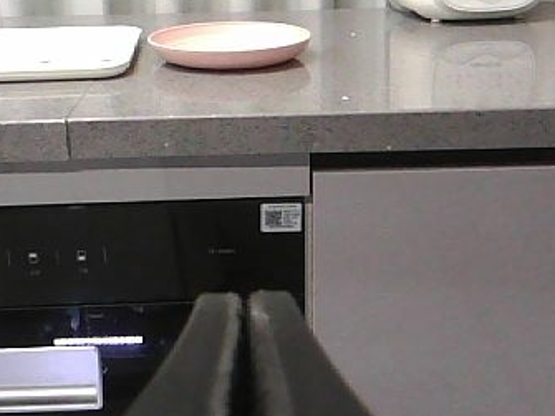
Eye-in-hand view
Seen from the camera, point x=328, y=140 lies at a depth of 73.8 centimetres.
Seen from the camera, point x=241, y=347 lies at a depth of 9.9 centimetres.
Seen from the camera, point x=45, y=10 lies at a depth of 137.3 centimetres.
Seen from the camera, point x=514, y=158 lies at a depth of 76.2 centimetres.
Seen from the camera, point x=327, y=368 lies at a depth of 9.4 centimetres.
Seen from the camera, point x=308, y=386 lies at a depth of 9.4 centimetres.
